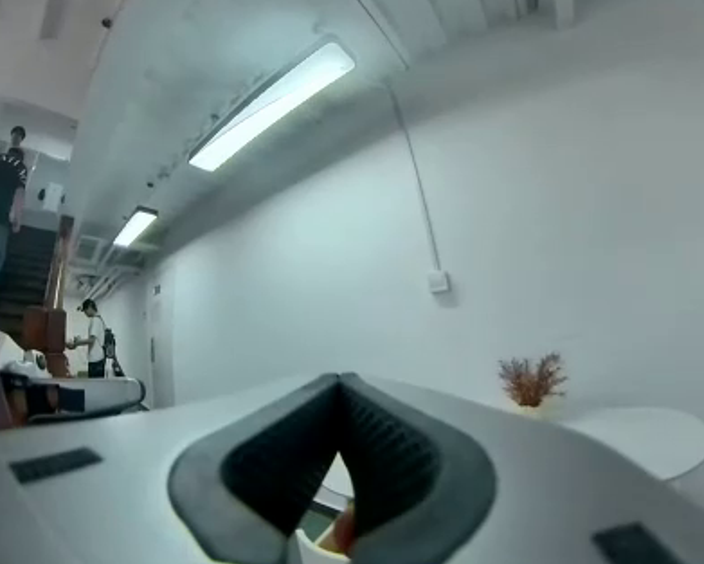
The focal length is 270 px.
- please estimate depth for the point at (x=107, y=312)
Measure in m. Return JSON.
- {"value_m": 5.21}
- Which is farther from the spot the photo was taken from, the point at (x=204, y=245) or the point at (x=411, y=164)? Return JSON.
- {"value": "point at (x=204, y=245)"}
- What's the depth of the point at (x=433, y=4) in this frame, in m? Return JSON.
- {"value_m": 0.93}
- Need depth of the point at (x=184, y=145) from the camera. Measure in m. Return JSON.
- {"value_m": 1.75}
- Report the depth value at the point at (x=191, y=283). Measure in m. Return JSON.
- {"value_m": 2.66}
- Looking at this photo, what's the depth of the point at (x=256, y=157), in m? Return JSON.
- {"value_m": 2.10}
